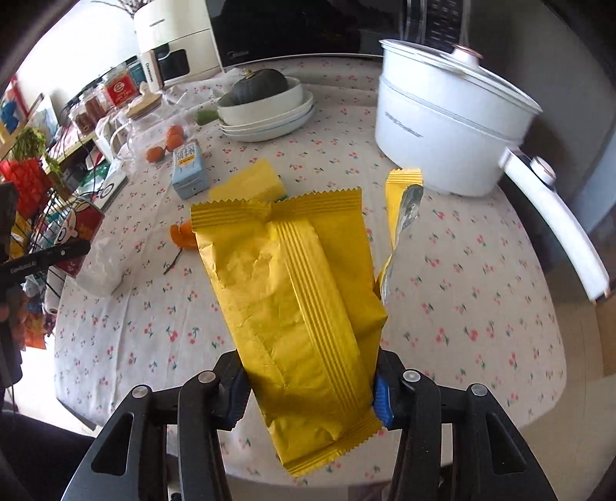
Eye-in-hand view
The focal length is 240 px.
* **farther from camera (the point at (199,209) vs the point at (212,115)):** point at (212,115)
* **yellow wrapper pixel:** (296,308)
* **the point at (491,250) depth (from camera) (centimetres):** 23.1
